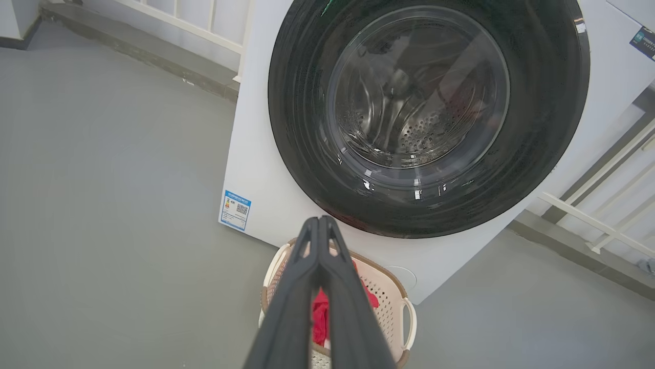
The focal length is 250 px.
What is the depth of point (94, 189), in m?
0.564
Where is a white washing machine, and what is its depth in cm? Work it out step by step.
Position in the image: (415, 99)
Endpoints: (229, 151), (584, 151)
Apparent size = 584 − 229 = 355 px
Real size ≈ 60.0 cm
Distance = focal length × real size ÷ apparent size = 250 × 60.0 ÷ 355 = 42.3 cm
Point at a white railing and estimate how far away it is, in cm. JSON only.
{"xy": [180, 21], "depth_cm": 105.5}
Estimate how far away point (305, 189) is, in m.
0.463
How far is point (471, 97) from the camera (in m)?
0.385
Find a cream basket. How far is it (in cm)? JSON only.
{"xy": [383, 285], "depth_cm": 52.8}
